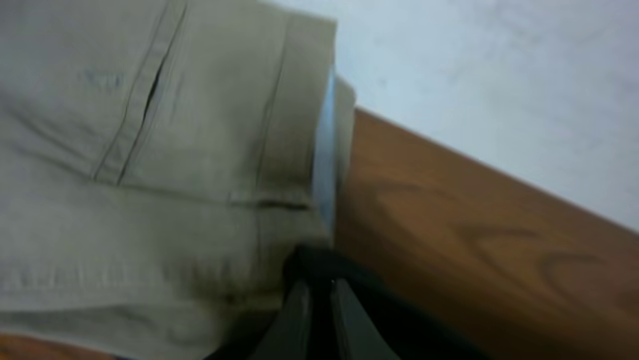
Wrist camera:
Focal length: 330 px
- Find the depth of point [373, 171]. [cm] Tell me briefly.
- The range from the camera to point [373, 171] is 32.6 cm.
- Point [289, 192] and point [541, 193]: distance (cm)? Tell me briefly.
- A straight line from point [289, 192] to point [541, 193] would be 34.7 cm long.
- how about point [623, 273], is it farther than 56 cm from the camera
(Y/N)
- N.
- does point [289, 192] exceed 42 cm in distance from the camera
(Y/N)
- N.
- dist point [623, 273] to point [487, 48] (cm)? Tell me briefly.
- The distance of point [623, 273] from point [487, 48] is about 31.5 cm.
